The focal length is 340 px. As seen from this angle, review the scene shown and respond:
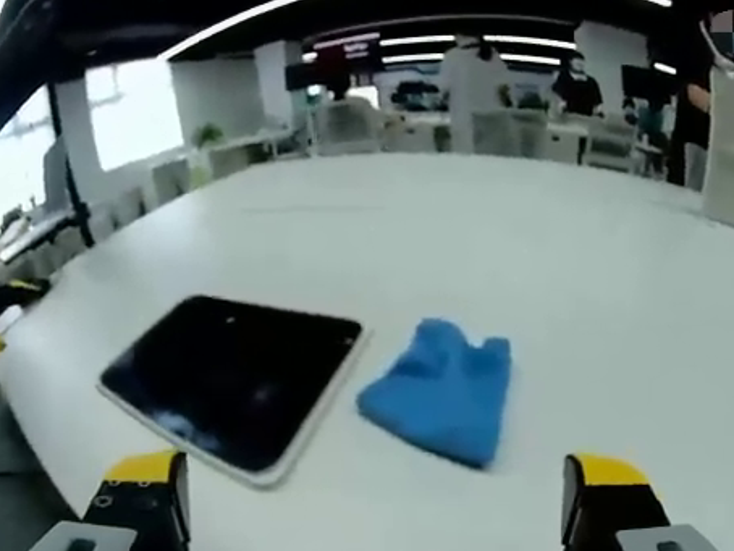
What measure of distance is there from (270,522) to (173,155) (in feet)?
18.416

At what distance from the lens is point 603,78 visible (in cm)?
355.8

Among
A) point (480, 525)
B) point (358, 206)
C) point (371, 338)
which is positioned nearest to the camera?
point (480, 525)

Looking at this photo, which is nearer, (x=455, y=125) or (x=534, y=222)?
(x=534, y=222)

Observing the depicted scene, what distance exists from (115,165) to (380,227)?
507.8 centimetres

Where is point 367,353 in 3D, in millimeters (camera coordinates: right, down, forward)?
(1, 62, 266)

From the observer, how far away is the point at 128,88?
142.31 inches

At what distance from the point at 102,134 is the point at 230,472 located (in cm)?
534.0

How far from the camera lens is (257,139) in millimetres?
3763

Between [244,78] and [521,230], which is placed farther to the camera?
[244,78]

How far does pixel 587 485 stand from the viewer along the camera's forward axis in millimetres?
72

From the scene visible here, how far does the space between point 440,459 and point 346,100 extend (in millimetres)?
2317

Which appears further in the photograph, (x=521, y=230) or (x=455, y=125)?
(x=455, y=125)

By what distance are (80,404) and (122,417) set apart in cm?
7.0

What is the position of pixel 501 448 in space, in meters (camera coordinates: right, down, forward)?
(0.082, 0.103, 0.175)

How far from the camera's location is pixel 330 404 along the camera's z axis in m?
0.221

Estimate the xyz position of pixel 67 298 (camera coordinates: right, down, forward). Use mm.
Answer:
(-544, 26, 440)

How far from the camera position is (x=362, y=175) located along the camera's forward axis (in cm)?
84.8

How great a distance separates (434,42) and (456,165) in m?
5.428

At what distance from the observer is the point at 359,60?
8.391ft

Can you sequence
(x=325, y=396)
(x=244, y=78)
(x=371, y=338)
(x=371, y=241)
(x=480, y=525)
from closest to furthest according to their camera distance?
(x=480, y=525) → (x=325, y=396) → (x=371, y=338) → (x=371, y=241) → (x=244, y=78)

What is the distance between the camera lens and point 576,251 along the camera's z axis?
0.393 m

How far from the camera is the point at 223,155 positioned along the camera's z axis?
12.350ft
